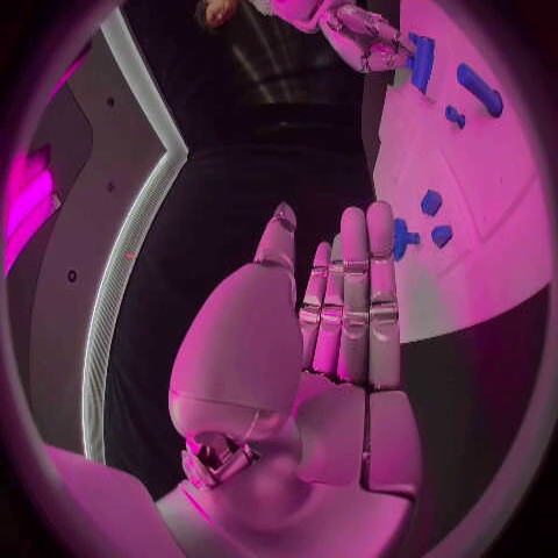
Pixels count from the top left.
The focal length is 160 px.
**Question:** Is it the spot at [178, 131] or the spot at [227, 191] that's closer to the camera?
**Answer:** The spot at [227, 191].

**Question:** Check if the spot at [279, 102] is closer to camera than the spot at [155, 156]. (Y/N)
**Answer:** Y.

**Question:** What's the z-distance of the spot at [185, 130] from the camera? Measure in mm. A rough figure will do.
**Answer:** 1186 mm.

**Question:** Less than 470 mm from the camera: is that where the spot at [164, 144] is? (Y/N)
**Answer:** N.

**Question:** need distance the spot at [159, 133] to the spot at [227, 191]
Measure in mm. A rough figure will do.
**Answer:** 1114 mm.

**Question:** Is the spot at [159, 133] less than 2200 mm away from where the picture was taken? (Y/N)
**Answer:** Y.

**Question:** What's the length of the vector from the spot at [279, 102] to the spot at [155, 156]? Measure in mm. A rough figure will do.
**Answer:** 1274 mm.

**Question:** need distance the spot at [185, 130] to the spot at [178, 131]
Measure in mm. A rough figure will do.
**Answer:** 97 mm.

